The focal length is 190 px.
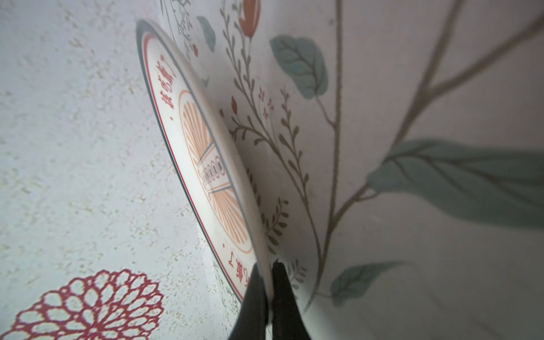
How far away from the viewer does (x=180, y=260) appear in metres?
0.32

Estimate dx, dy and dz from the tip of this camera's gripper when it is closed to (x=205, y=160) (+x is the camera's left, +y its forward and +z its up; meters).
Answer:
(0.050, 0.056, 0.054)

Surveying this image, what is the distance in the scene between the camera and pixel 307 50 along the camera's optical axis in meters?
0.06

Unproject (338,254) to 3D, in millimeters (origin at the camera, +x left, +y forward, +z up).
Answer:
(-25, 69, -30)

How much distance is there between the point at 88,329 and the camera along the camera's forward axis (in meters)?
0.26

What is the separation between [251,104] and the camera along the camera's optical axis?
93mm

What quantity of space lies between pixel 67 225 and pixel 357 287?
315 mm

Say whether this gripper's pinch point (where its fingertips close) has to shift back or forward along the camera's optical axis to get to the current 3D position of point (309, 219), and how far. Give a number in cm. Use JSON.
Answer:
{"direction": "back", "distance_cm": 1.7}

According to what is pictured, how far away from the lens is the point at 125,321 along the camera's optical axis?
0.29 meters

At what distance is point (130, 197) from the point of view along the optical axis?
256mm

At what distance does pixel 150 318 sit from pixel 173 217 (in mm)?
164

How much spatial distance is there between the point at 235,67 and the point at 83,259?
0.31m

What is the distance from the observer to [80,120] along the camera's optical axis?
211 millimetres

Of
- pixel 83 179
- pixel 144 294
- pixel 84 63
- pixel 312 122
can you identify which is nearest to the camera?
pixel 312 122

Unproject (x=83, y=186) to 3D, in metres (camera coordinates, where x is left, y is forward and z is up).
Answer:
(0.222, 0.225, -0.023)

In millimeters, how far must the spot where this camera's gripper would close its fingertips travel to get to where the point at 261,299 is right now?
26

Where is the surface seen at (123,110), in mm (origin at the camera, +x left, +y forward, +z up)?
(179, 230, 62)

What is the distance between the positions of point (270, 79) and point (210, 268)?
0.36 m

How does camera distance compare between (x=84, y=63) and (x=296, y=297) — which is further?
(x=84, y=63)

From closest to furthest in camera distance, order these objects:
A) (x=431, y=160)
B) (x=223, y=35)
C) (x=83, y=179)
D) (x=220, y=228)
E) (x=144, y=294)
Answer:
(x=431, y=160)
(x=223, y=35)
(x=220, y=228)
(x=83, y=179)
(x=144, y=294)

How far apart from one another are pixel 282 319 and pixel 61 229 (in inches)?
11.76

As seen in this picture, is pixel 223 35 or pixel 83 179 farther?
pixel 83 179

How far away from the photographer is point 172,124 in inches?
6.57

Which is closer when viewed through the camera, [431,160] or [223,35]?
[431,160]

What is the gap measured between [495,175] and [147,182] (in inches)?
12.28

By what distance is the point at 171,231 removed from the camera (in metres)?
0.30

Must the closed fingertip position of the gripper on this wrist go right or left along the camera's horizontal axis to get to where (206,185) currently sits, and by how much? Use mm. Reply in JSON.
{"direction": "left", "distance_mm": 55}
